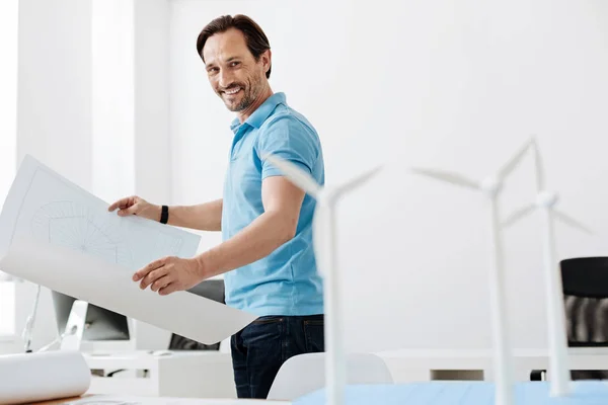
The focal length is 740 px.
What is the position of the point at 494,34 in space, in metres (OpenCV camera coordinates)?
(1.04, -0.92, 4.07)

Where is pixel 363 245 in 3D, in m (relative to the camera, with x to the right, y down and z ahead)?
(0.34, 0.24, 4.19)

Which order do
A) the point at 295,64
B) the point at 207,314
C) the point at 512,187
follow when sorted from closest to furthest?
the point at 207,314 → the point at 512,187 → the point at 295,64

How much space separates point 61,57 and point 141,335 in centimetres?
175

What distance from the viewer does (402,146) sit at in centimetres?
418

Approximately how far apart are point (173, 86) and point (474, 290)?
7.98 ft

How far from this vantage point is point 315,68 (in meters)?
4.50

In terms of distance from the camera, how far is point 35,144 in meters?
4.20

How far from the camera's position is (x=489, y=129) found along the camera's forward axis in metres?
4.00

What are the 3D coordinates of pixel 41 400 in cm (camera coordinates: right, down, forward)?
(-47, 35, 131)

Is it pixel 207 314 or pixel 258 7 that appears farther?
pixel 258 7

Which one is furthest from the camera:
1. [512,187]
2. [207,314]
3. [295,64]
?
[295,64]

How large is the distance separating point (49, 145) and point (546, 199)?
12.8 ft

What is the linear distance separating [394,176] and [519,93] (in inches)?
31.6

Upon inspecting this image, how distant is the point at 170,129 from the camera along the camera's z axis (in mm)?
4973

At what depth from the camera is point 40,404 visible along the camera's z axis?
1285mm

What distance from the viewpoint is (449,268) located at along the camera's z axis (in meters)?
3.96

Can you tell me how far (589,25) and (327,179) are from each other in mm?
1650

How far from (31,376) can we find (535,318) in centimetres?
301

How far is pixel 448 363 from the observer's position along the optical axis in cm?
275

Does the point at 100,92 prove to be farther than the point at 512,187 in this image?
Yes

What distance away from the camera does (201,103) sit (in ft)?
16.0

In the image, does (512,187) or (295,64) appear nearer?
(512,187)
